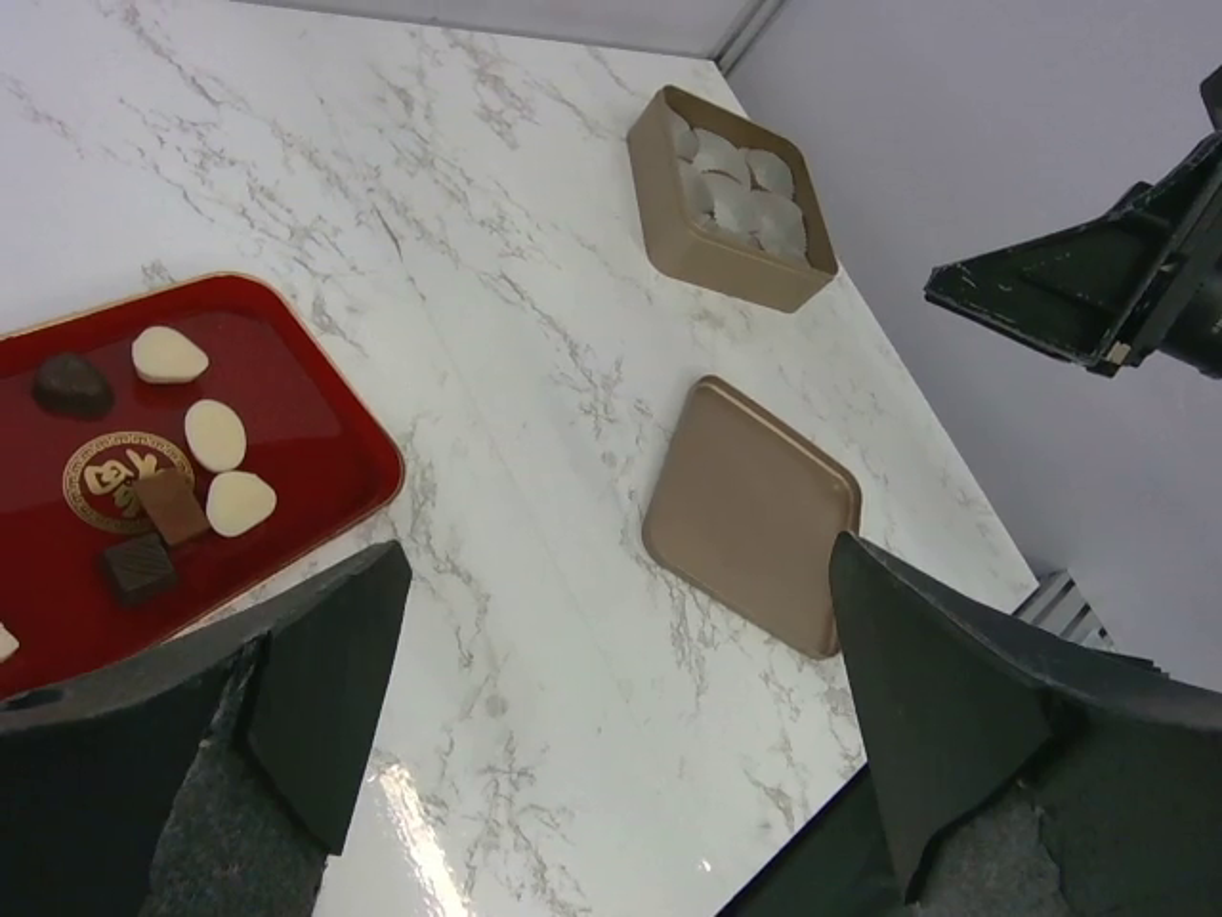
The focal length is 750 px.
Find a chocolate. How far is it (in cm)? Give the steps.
Pixel: (69, 386)
Edges: (70, 414), (79, 356)
Apparent size = √((79 − 70)² + (414 − 356)²) = 59 px
True size ≈ 3.0 cm
Distance = focal length × true size ÷ apparent size = 750 × 3.0 ÷ 59 = 38.1 cm
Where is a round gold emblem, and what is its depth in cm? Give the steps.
Pixel: (100, 472)
Edges: (83, 518), (163, 438)
Apparent size = √((163 − 83)² + (518 − 438)²) = 113 px
True size ≈ 5.3 cm
Distance = focal length × true size ÷ apparent size = 750 × 5.3 ÷ 113 = 35.2 cm
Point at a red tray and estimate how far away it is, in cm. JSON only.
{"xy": [333, 467], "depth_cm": 43.1}
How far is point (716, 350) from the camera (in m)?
0.66
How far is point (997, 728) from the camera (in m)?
0.08
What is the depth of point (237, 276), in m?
0.43
